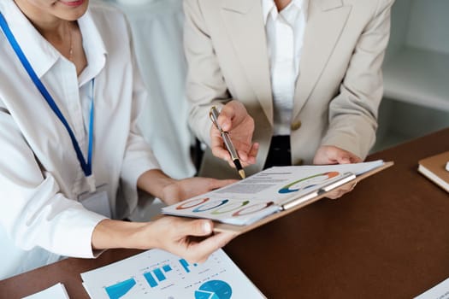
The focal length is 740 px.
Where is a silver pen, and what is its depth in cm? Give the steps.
Position in the image: (227, 141)
Edge pixels: (210, 108), (244, 178)
Size in pixels = √((244 - 210)² + (178 - 108)²) = 78 px
Actual size ≈ 12.2 cm
Distance from the camera = focal length · actual size / size in pixels = 740 · 12.2 / 78 = 115.7 cm
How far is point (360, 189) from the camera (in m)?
1.22
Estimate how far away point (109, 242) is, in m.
1.07
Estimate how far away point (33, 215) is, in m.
1.11
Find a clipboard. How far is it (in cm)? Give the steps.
Position in the image: (284, 196)
Edge pixels: (164, 213), (392, 164)
Size in pixels = √((392 - 164)² + (213 - 164)²) = 233 px
Actual size ≈ 30.1 cm
Distance from the camera = focal length · actual size / size in pixels = 740 · 30.1 / 233 = 95.6 cm
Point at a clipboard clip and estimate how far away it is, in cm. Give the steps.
Position in the image: (317, 191)
Edge pixels: (280, 209), (355, 174)
Size in pixels = √((355 - 280)² + (209 - 174)²) = 83 px
Actual size ≈ 10.2 cm
Distance from the camera = focal length · actual size / size in pixels = 740 · 10.2 / 83 = 90.9 cm
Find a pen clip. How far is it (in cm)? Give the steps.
Position in the image: (215, 118)
Edge pixels: (211, 107), (220, 132)
Size in pixels = √((220 - 211)² + (132 - 107)²) = 27 px
Actual size ≈ 4.5 cm
Distance from the camera = focal length · actual size / size in pixels = 740 · 4.5 / 27 = 123.3 cm
